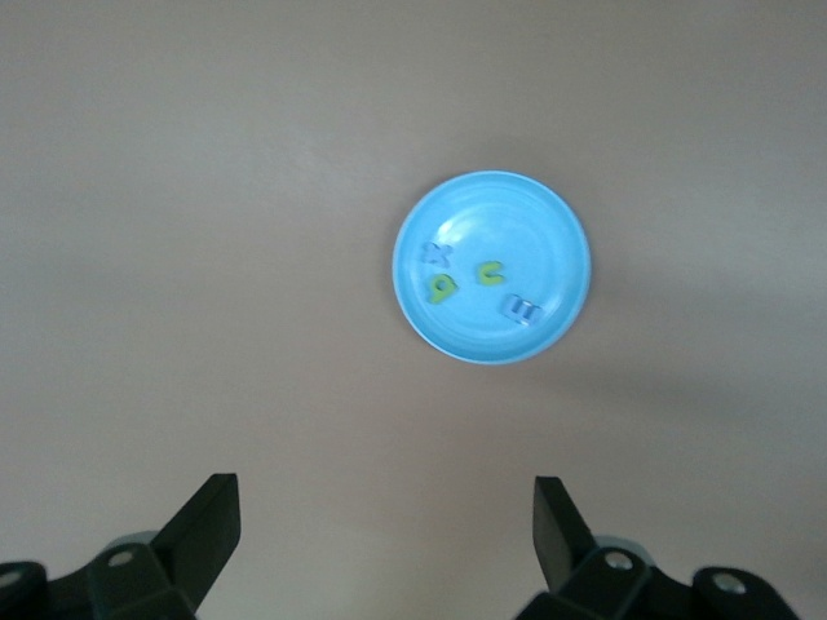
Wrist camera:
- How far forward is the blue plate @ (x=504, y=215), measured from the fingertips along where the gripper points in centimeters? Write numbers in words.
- thirty-eight centimetres
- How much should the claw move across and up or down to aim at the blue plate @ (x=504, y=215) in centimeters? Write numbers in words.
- ten centimetres right, fourteen centimetres up
